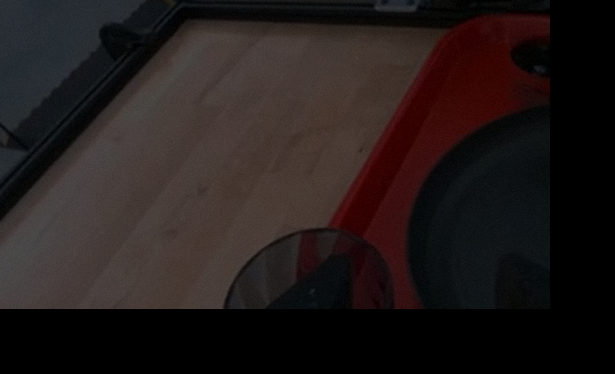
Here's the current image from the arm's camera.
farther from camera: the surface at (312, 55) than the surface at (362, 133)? Yes
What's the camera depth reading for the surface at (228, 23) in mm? 749 mm
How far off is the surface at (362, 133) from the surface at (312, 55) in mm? 153 mm
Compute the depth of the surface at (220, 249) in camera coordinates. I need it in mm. 479 mm
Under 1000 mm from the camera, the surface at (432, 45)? Yes
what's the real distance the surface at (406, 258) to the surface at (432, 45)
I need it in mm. 297 mm
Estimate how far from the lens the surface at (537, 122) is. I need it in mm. 411 mm
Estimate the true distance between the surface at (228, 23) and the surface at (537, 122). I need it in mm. 451 mm
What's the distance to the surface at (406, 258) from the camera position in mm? 364 mm
